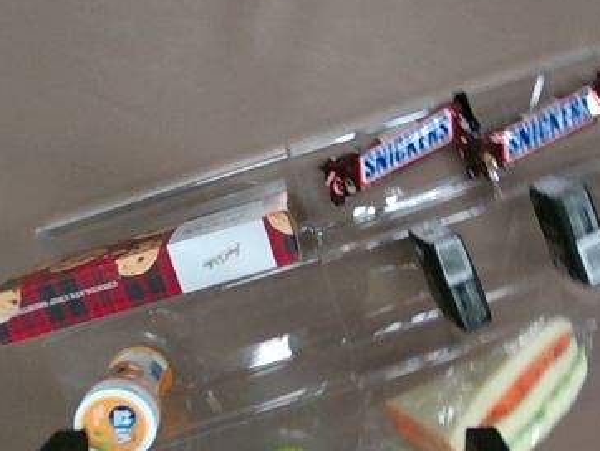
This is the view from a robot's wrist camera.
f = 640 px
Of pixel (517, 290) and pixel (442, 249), pixel (442, 249) is higher.
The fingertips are 0.434 metres off the table.
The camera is 0.579 metres above the table.
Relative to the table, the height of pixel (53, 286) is 0.110 metres.
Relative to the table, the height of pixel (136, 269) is 0.110 metres.
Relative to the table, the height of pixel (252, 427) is 0.018 metres.
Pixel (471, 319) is 0.142 metres above the table.
